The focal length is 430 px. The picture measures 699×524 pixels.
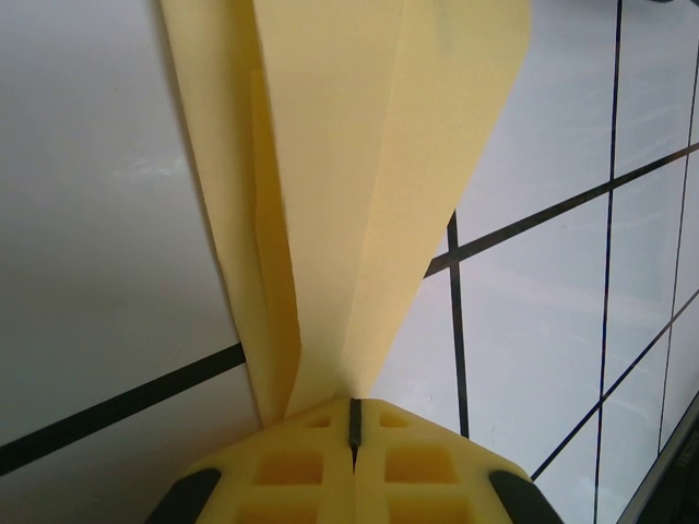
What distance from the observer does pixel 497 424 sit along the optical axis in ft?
0.46

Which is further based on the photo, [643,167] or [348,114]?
[643,167]

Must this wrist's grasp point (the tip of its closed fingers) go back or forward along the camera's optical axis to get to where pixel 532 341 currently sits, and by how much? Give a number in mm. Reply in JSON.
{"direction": "forward", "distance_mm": 52}

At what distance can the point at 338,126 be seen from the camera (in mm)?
80

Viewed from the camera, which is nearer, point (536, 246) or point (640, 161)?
point (536, 246)

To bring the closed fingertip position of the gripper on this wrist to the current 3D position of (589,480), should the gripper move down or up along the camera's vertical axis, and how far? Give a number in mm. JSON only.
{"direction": "down", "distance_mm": 69}

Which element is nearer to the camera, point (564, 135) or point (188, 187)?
point (188, 187)

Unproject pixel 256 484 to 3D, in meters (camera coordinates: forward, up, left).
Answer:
(0.062, -0.032, 0.013)

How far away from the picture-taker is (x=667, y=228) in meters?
0.22

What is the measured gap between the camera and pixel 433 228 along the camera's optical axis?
0.10m

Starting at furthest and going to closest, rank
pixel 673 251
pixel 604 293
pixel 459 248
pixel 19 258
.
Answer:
1. pixel 673 251
2. pixel 604 293
3. pixel 459 248
4. pixel 19 258

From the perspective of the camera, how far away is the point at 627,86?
0.16 metres

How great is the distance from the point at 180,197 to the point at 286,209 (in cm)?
1.8

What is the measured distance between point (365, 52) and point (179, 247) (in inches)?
1.95

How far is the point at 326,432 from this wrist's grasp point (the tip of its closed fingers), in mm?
20

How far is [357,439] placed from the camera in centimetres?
7.2

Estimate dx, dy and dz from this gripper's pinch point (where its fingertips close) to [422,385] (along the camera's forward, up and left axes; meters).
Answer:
(0.017, 0.003, -0.018)

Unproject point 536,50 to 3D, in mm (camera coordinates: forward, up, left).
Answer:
(120, 60, -53)

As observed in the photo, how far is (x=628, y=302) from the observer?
0.660ft

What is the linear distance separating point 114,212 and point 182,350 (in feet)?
0.08

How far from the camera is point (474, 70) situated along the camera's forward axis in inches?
4.05

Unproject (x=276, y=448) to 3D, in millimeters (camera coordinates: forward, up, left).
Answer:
(71, -30, 12)

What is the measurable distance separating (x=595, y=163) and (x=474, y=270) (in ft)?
0.26

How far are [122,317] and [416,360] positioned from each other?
0.227ft

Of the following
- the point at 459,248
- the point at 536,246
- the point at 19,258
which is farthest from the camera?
the point at 536,246

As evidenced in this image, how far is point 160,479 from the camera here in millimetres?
71
